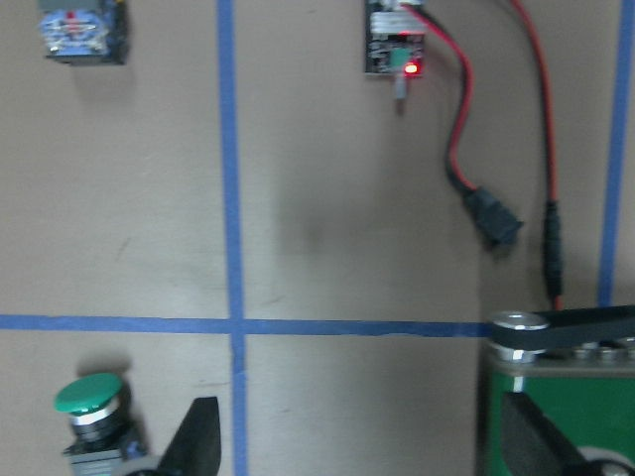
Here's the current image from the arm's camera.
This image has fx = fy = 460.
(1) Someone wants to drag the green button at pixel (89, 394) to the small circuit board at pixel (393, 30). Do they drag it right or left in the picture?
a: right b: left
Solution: a
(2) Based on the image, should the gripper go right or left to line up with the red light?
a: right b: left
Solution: a
